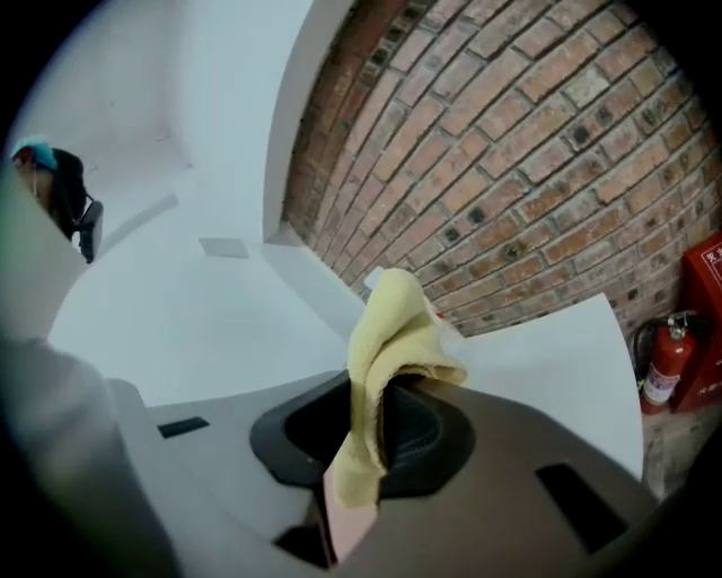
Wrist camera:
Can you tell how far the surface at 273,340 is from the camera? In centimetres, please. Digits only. 70.0
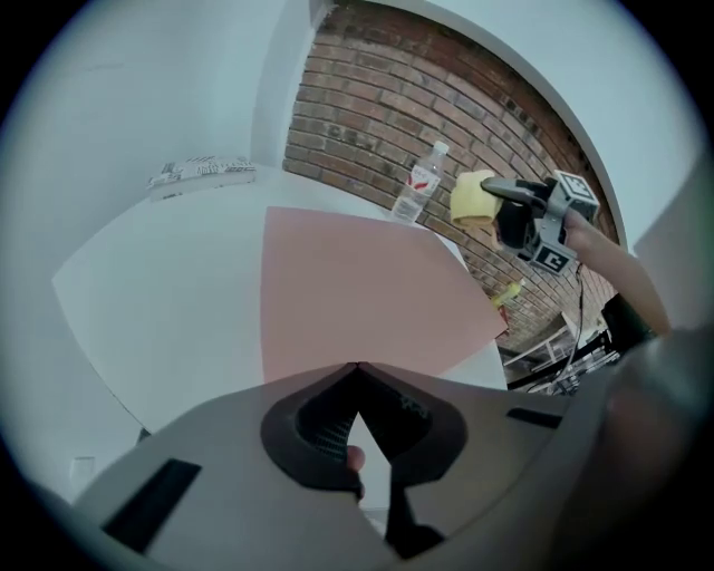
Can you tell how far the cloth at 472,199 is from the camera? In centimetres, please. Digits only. 22.4
